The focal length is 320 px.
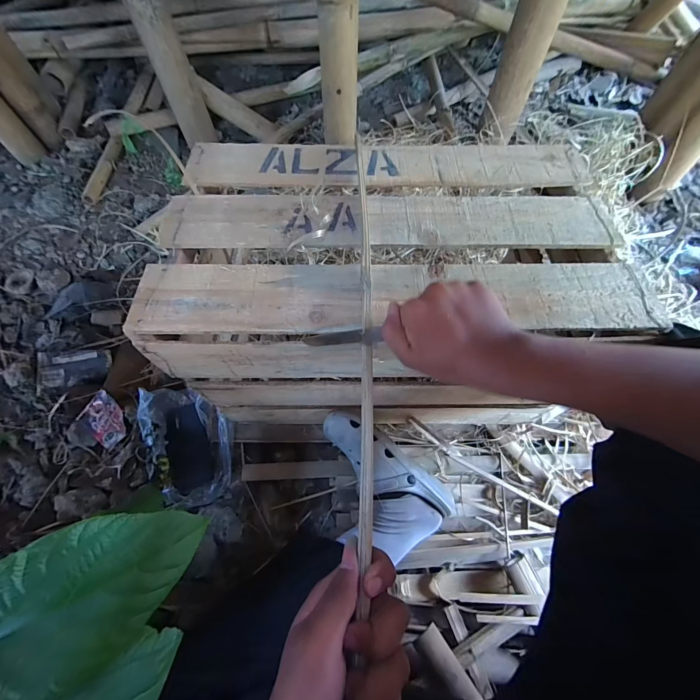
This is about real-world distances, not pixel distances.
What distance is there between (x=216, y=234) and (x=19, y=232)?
837 mm

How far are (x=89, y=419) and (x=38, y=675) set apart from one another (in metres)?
0.520

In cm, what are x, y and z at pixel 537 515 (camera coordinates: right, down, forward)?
(35.3, 31.2, 60.3)

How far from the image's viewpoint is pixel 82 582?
0.894 feet

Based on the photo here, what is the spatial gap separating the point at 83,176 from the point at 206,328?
95.3cm

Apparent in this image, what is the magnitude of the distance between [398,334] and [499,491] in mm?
494

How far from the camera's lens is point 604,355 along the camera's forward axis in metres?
0.238

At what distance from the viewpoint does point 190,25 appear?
0.923 metres

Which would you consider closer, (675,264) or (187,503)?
(187,503)

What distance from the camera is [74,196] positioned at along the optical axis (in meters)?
0.888

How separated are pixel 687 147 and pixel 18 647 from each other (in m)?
1.542

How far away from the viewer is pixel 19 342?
2.409ft

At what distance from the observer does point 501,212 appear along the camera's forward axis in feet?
1.405

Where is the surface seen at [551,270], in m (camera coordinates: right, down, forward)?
(0.241, -0.095, 0.382)

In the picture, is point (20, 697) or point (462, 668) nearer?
point (20, 697)

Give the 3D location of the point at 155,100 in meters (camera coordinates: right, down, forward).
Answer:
(-0.639, -0.821, 1.053)

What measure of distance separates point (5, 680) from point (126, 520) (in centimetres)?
11.3

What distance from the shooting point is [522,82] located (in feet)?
2.598

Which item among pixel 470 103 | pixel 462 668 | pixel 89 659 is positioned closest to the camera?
pixel 89 659

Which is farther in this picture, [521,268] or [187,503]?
[187,503]

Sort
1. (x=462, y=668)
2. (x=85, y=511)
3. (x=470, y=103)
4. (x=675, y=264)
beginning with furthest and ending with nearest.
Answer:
(x=470, y=103) → (x=675, y=264) → (x=85, y=511) → (x=462, y=668)

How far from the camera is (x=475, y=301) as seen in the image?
275 mm

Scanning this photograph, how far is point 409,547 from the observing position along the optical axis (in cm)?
52.7
